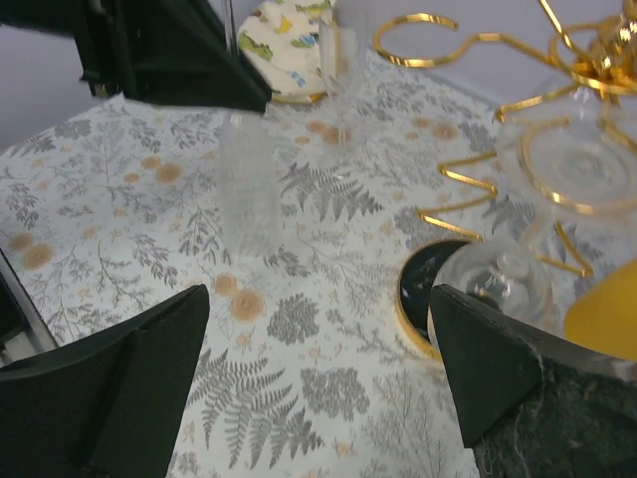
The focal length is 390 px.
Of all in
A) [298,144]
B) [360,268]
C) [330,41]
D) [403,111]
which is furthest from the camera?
[403,111]

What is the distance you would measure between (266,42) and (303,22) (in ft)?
0.375

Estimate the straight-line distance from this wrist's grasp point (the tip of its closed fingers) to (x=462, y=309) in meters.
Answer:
0.053

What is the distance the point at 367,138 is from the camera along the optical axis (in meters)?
0.612

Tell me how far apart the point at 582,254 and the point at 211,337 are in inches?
17.99

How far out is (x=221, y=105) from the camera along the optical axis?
24.8cm

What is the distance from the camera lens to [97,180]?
577 mm

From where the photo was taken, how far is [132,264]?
1.601 ft

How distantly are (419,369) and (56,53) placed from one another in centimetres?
74.1

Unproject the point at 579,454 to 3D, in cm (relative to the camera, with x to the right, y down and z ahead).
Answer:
(4.5, 3.7, 6.7)

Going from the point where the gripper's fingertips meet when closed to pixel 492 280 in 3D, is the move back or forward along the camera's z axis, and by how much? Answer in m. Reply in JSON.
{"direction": "forward", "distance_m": 0.070}

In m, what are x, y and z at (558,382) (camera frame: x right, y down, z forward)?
(0.043, 0.025, 0.070)

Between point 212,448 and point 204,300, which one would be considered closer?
point 204,300

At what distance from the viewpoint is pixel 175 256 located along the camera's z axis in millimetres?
493

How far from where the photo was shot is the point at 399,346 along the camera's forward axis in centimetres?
41.8

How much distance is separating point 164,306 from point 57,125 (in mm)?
708

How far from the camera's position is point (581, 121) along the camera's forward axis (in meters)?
0.157

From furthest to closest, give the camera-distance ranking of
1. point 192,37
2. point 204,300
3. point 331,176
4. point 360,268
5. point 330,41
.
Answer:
point 331,176
point 360,268
point 330,41
point 192,37
point 204,300

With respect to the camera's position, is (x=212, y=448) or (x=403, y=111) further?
(x=403, y=111)

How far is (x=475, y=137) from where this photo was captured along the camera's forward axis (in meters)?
0.608

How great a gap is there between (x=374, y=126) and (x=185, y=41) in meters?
0.444

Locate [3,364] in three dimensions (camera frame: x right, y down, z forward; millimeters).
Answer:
(-343, 131, 414)

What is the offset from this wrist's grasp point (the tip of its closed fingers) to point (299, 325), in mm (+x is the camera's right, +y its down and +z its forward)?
(-25, 72, 286)

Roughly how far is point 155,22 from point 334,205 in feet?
1.133

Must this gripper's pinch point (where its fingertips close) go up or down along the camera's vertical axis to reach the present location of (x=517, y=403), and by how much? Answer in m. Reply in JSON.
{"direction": "down", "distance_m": 0.017}

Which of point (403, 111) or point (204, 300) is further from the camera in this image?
point (403, 111)

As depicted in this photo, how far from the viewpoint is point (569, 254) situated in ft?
1.570
